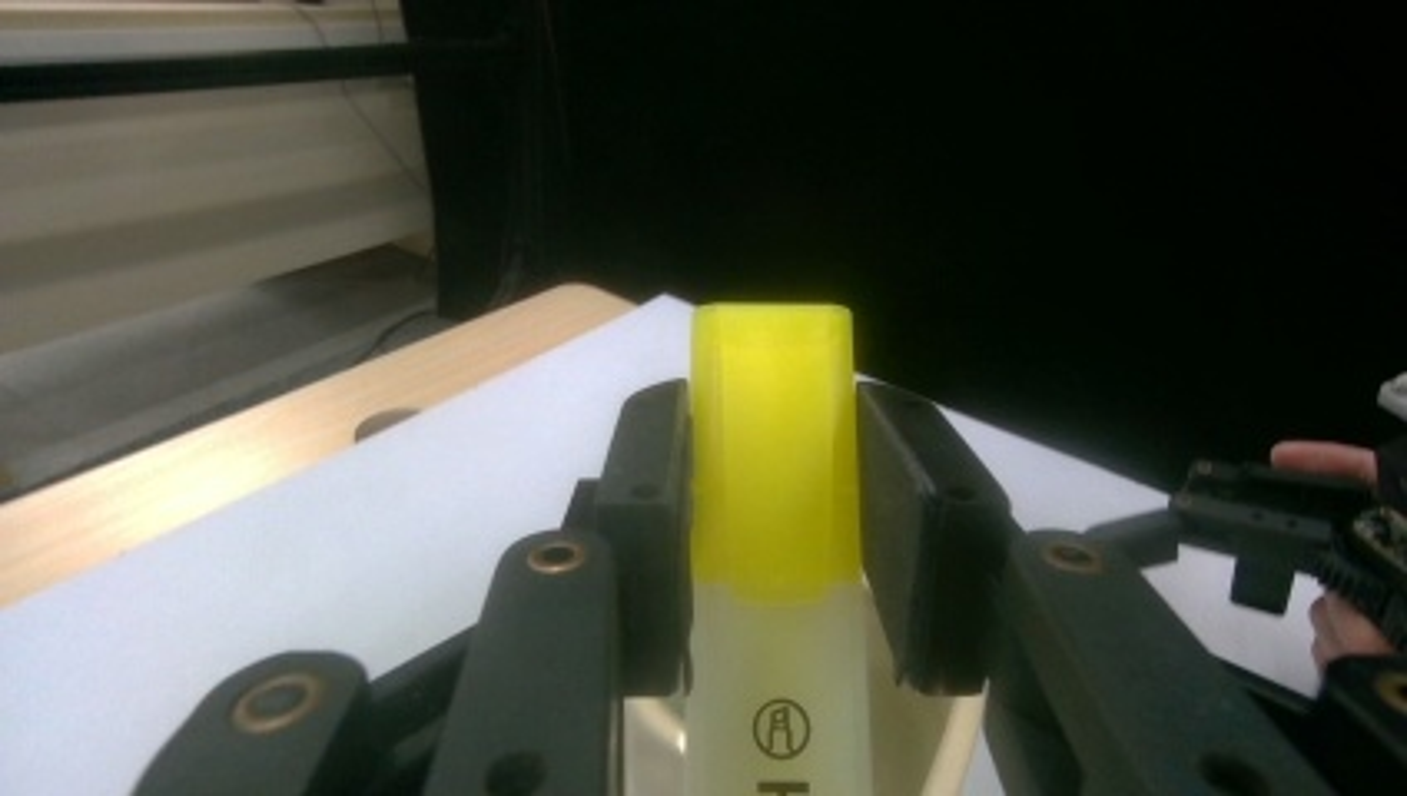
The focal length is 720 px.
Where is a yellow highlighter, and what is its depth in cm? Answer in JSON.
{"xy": [778, 691], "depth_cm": 8.2}
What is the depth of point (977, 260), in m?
0.829
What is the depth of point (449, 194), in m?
1.459
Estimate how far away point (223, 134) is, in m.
1.243
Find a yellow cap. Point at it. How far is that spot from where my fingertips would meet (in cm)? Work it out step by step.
Where the fingertips would meet: at (765, 446), depth ≈ 11.4 cm
Yellow cap: at (774, 363), depth ≈ 9.0 cm
Ahead = object depth - fingertip depth = 9.0 - 11.4 = -2.4 cm
Right of the fingertips ≈ -0.1 cm
Down from the fingertips ≈ -1.2 cm
Total distance = √(ahead² + right² + down²) = √((-2.4)² + (-0.1)² + (-1.2)²) = 2.7 cm
